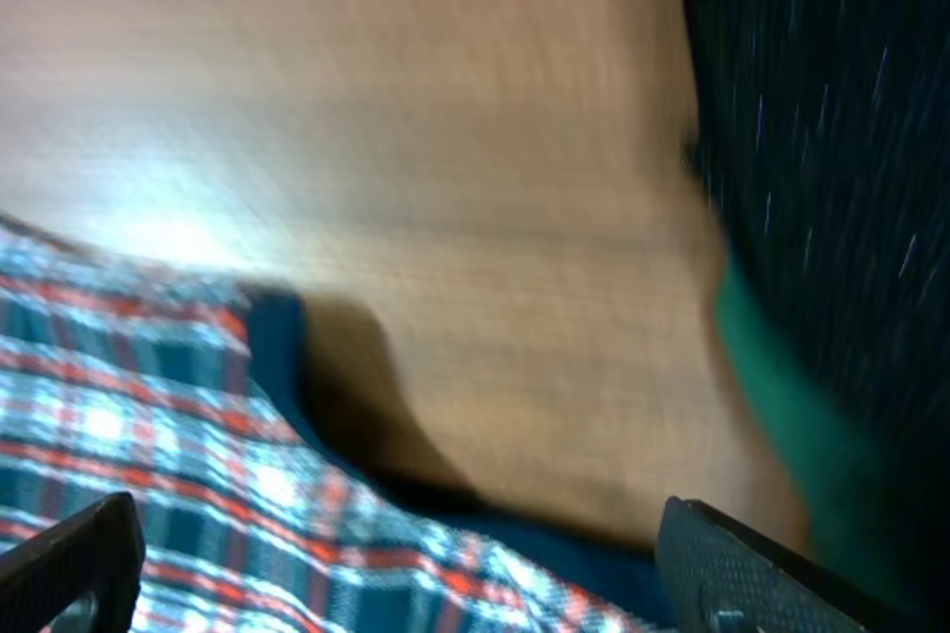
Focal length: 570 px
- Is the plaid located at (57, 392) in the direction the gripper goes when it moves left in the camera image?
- Yes.
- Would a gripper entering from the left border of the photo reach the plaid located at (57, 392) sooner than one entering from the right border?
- Yes.
